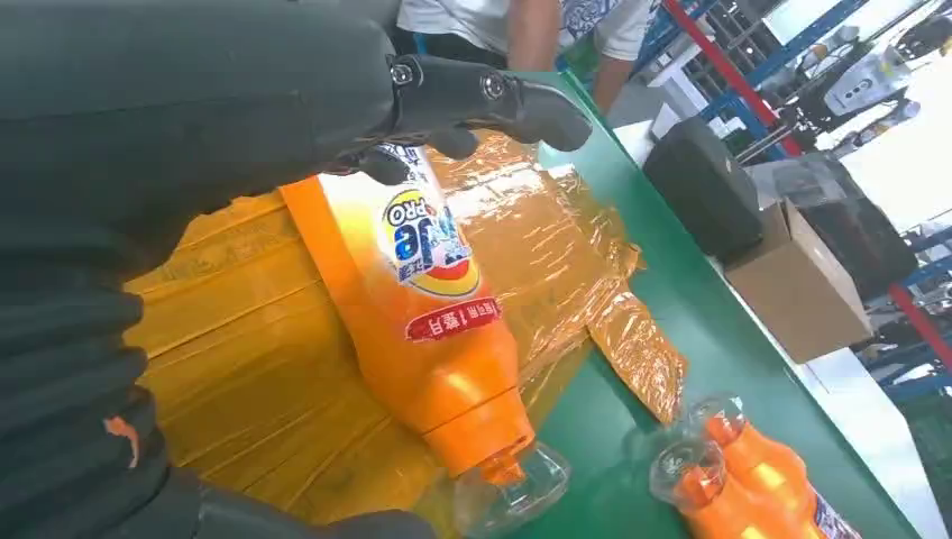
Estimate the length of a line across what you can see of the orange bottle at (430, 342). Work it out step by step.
True size ≈ 7.5 cm
Edges: (363, 373), (499, 312)
Size in pixels = √((499 − 363)² + (373 − 312)²) = 149 px
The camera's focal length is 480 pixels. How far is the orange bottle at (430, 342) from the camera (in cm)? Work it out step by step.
Distance from the camera = focal length × true size / size in pixels = 480 × 7.5 / 149 = 24.2 cm
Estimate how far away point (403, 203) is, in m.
0.25
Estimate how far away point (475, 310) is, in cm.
24.1
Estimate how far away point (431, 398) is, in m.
0.22
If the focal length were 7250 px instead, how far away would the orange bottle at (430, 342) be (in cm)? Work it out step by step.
Distance from the camera = focal length × true size / size in pixels = 7250 × 7.5 / 149 = 364.9 cm
